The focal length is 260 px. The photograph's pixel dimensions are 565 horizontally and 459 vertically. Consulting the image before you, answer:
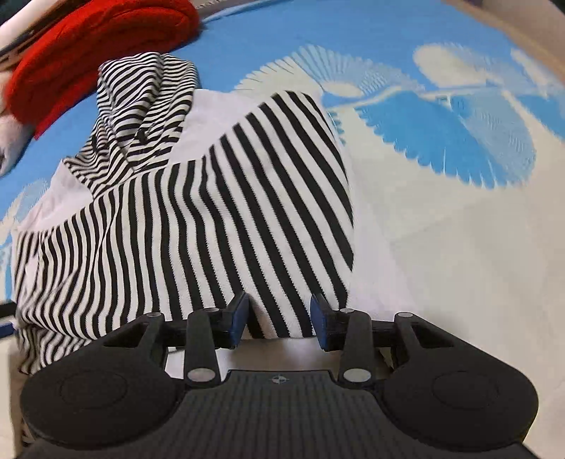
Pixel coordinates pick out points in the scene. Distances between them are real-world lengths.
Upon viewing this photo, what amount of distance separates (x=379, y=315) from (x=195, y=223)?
150 mm

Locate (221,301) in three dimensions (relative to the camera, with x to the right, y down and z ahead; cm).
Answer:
(-4.1, 4.1, 16.8)

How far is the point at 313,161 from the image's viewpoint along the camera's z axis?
203 millimetres

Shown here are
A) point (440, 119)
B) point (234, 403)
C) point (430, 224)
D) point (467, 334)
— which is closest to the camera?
point (234, 403)

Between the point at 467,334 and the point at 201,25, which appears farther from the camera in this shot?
the point at 201,25

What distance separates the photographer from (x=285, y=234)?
0.18 m

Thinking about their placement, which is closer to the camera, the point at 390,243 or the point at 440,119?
the point at 390,243

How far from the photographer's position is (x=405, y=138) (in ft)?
0.73

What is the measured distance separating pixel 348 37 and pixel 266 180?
0.34m

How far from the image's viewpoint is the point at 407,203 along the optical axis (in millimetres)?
192

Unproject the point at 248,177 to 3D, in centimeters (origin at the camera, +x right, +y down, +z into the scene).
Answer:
(-2.8, -5.1, 20.6)

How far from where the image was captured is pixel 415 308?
15.7cm

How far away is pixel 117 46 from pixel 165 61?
24.9cm

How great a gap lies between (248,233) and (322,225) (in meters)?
0.05

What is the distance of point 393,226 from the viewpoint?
186 mm

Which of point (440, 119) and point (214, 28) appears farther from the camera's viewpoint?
point (214, 28)

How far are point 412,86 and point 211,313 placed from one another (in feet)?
1.07

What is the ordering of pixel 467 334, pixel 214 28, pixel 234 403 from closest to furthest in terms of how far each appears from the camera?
pixel 234 403, pixel 467 334, pixel 214 28

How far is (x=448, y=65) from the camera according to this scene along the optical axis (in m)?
0.27

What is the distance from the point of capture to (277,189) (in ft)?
0.65

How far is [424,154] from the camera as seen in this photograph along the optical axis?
8.25 inches

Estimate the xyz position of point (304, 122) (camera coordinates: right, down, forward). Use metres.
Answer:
(0.019, -0.106, 0.219)

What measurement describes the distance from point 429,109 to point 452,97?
53 millimetres
